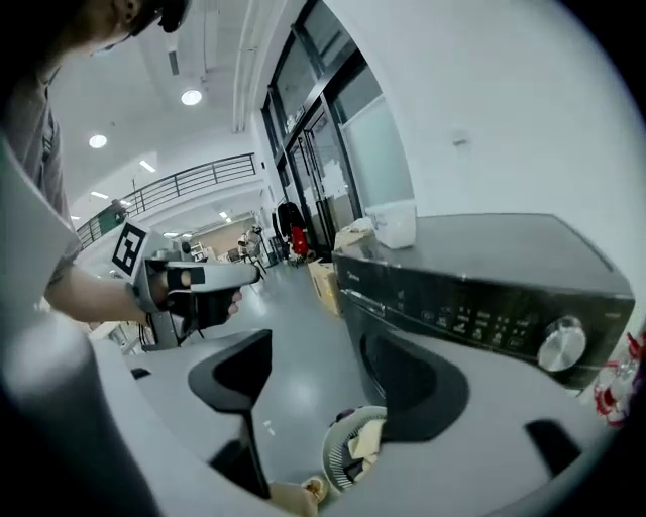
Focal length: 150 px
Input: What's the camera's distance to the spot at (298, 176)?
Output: I'd say 307 cm.
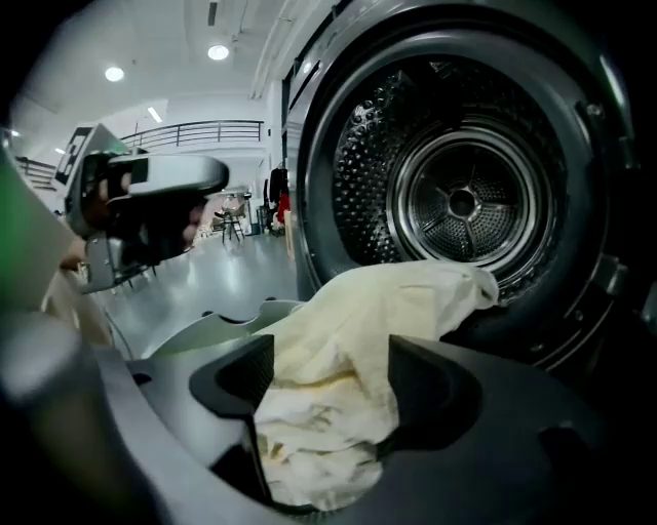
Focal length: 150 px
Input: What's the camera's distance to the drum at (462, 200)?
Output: I'd say 40 cm.
